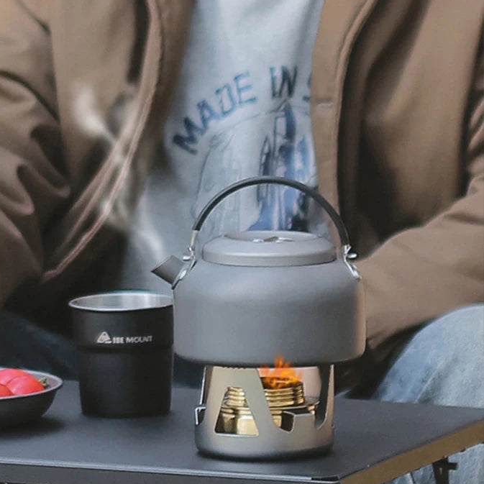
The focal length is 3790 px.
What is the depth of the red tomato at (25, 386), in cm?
288.9
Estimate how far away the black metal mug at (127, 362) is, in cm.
291.1
